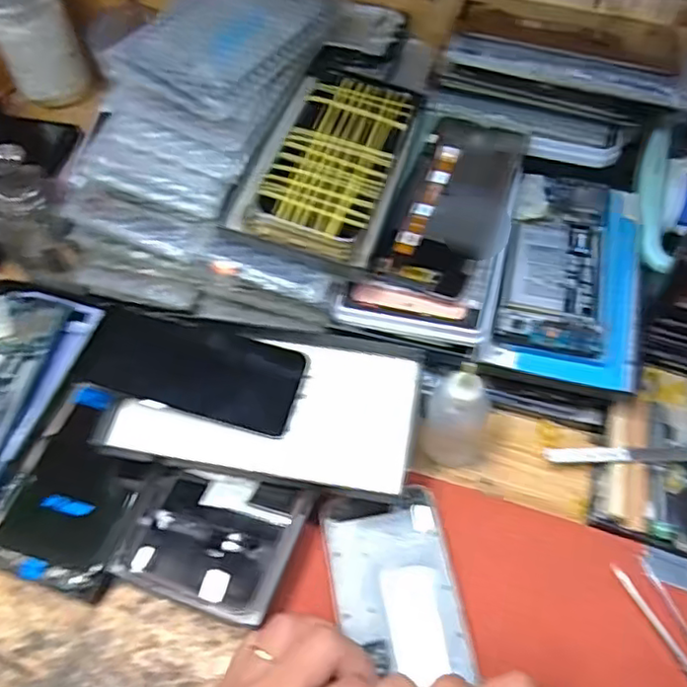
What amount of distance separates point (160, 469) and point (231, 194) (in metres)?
0.18

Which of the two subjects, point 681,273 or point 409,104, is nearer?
point 681,273

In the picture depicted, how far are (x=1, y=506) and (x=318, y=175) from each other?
29.3cm

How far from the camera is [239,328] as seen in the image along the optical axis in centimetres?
44.7

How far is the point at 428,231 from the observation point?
419 mm

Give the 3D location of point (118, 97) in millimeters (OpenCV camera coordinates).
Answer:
(-140, -154, 393)

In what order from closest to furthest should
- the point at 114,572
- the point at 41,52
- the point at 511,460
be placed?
the point at 114,572 → the point at 511,460 → the point at 41,52

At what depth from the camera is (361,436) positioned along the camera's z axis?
0.39 m

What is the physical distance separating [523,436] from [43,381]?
0.34 meters

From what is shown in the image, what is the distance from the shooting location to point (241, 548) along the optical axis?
0.38 metres

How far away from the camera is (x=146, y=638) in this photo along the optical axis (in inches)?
14.52

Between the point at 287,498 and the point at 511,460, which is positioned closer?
the point at 287,498

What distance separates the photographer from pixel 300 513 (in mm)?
374

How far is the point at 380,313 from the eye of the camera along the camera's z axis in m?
0.41

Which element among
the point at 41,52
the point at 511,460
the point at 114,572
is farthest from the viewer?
the point at 41,52

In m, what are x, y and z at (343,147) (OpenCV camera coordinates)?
(0.000, -0.132, 0.425)

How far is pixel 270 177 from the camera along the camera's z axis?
1.343ft

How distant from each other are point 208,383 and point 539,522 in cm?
23.0

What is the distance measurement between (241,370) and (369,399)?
3.48 inches

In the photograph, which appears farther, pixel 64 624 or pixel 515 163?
pixel 515 163

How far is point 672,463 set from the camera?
1.322 feet

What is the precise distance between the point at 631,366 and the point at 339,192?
22.3cm

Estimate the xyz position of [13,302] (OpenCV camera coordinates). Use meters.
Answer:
(-0.253, -0.031, 0.482)
